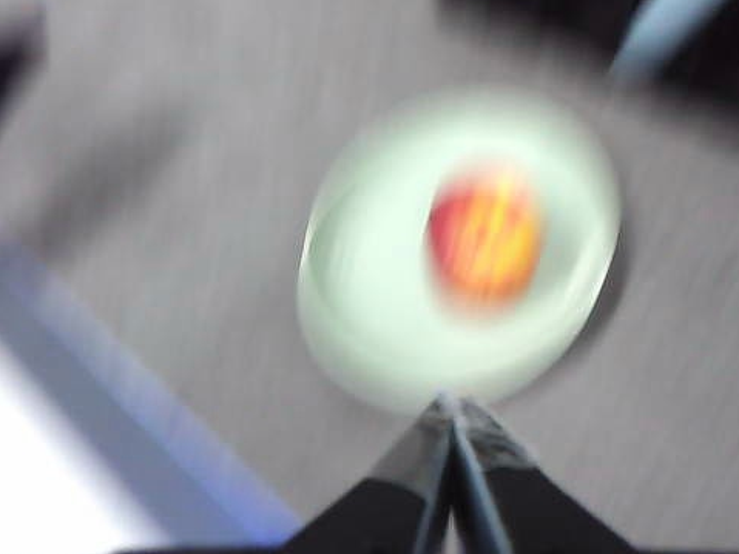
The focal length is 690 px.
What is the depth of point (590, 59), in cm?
52.0
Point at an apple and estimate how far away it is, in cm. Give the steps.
Pixel: (483, 235)
Edges: (485, 175), (485, 307)
Size in pixels = 307 − 175 = 132 px
Actual size ≈ 7.8 cm
Distance from the camera = focal length × actual size / size in pixels = 690 × 7.8 / 132 = 40.8 cm
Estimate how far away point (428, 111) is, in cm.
53.7
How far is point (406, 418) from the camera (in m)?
0.413
